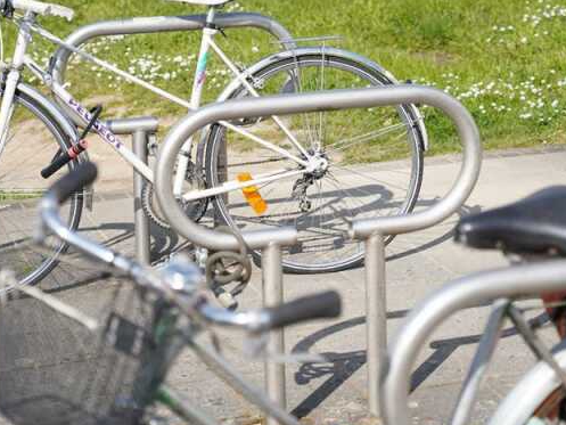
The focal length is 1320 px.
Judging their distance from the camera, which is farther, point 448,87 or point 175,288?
point 448,87

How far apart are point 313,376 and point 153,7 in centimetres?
681

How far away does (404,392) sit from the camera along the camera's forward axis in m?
2.58

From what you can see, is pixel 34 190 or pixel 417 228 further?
pixel 34 190

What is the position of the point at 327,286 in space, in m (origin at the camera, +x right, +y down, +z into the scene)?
(0.19, 0.32, 5.67)

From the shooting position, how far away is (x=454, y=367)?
483 cm

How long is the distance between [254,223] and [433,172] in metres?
1.38

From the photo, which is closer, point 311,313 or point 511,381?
point 311,313

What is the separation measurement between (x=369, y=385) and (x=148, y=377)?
1.95 meters

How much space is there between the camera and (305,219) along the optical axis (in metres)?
6.26

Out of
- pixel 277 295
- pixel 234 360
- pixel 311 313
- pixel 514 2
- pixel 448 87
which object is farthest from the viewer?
pixel 514 2

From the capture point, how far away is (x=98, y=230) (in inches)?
257

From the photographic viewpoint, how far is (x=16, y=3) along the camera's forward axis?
5677 mm

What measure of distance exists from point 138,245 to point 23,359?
269 cm

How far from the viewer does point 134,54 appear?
9863 mm

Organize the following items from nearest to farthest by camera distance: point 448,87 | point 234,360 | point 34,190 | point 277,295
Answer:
point 277,295 → point 234,360 → point 34,190 → point 448,87

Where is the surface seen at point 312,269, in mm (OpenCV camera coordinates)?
(130, 251, 5820)

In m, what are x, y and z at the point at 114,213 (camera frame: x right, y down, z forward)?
(-0.87, 0.01, 6.81)

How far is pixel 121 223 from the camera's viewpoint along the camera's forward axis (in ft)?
21.8

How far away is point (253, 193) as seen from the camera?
18.1ft

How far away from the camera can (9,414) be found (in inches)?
100

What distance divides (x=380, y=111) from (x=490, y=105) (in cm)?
100

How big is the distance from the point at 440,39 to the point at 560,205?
290 inches
